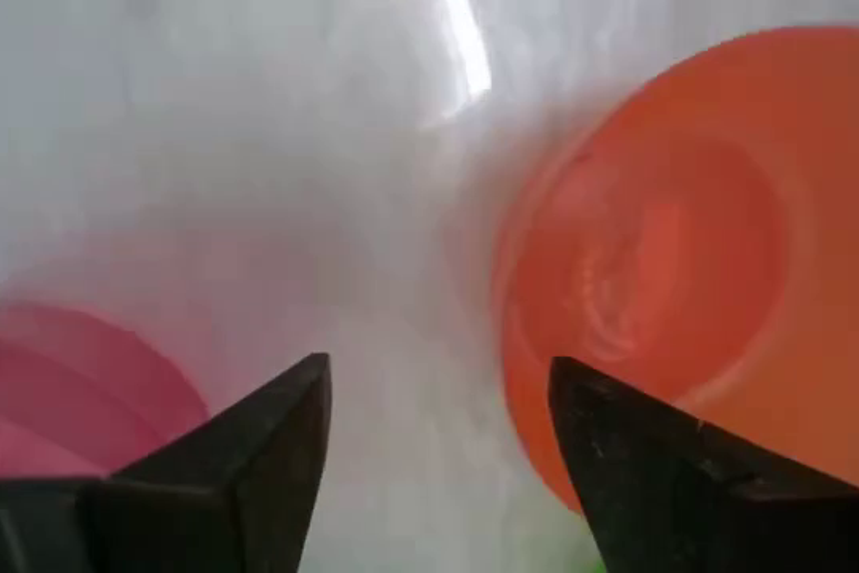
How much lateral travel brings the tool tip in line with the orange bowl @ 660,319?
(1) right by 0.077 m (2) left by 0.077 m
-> 1
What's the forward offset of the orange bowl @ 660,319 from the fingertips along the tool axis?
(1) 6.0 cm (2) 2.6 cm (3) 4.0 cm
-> 1
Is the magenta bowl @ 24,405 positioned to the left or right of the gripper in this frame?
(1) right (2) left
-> 2
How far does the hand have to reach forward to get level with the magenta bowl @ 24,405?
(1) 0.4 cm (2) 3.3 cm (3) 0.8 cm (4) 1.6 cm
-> 2
